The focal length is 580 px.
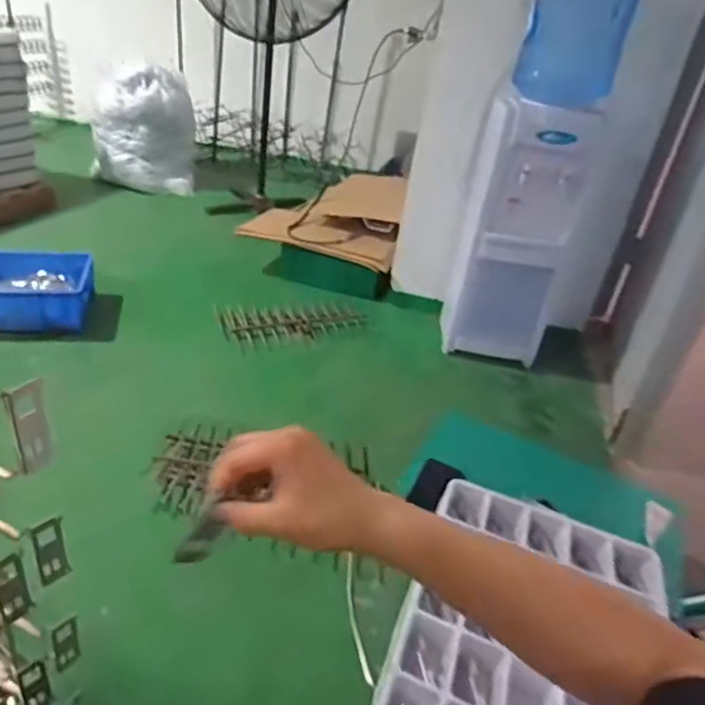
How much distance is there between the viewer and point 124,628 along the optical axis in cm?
95.8

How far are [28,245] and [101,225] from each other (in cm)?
25.2

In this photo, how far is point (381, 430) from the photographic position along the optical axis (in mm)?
1757

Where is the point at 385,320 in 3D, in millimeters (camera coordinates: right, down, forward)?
(98, -107, 1878)

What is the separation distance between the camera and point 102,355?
1714 millimetres

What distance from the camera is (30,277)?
1.760 metres

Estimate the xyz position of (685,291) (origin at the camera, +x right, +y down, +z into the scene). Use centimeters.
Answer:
(68.8, -13.1, 130.5)

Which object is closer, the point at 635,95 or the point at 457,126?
the point at 635,95

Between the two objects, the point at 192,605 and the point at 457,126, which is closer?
the point at 192,605

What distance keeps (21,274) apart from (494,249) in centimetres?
146.1

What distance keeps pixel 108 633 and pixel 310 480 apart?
0.771 meters

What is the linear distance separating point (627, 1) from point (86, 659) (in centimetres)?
172.5

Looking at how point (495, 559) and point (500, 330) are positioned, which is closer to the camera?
point (495, 559)

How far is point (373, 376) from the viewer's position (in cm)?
179.3

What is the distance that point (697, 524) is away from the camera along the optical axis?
1.761 metres

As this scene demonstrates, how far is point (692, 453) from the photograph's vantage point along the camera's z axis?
1.648m

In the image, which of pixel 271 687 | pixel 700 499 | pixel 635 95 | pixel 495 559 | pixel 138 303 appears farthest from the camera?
pixel 138 303

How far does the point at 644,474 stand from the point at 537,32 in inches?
47.40

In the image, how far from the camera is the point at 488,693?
0.702 m

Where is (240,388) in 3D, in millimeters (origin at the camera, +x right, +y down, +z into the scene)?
(-350, 110, 1764)

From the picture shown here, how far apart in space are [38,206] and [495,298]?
1.804 meters

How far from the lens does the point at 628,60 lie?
147.3 centimetres

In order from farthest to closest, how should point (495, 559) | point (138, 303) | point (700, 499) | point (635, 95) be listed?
point (138, 303), point (700, 499), point (635, 95), point (495, 559)
